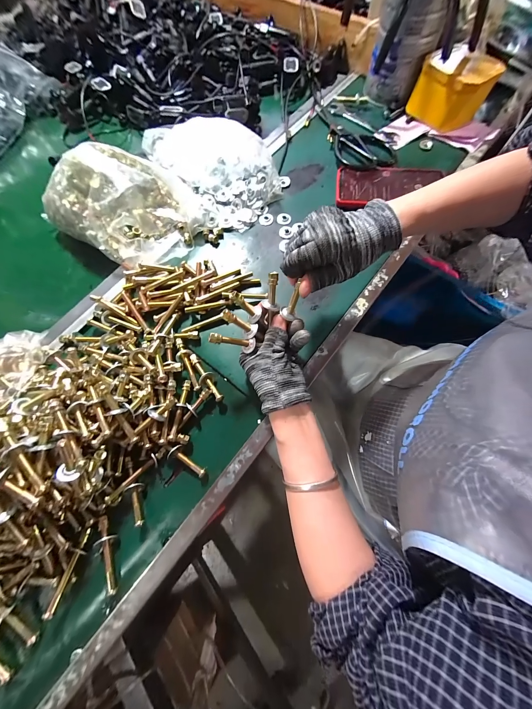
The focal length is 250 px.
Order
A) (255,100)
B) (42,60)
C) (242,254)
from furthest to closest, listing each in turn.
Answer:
(42,60)
(255,100)
(242,254)

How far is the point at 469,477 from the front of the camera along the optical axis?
0.149 m

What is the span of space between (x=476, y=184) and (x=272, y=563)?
1.270 meters

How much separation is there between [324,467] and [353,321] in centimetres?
18.8

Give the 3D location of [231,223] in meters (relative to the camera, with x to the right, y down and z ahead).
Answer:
(-0.054, -0.203, 0.384)

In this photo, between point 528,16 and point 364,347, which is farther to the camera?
point 528,16

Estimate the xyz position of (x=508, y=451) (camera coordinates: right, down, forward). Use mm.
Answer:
(141, 57, 145)

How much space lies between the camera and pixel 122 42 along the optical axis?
481 mm

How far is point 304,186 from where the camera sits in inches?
16.23

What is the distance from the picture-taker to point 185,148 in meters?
0.389

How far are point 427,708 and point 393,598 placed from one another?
0.061 meters

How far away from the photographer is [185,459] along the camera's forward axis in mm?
281

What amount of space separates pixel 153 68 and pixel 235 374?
64.7 cm

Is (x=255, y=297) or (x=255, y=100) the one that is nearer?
(x=255, y=297)

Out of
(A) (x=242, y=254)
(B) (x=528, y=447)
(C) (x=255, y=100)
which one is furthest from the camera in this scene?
(C) (x=255, y=100)

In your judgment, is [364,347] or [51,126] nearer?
[364,347]

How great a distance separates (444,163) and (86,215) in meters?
0.575

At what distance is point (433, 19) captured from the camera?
14.40 inches

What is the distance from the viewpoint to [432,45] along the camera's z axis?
1.294ft

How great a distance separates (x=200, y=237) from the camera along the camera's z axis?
0.382 meters

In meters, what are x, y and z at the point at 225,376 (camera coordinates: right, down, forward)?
(-0.052, 0.028, 0.315)

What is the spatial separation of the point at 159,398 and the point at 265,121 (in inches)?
21.73

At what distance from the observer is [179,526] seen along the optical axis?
0.267 meters
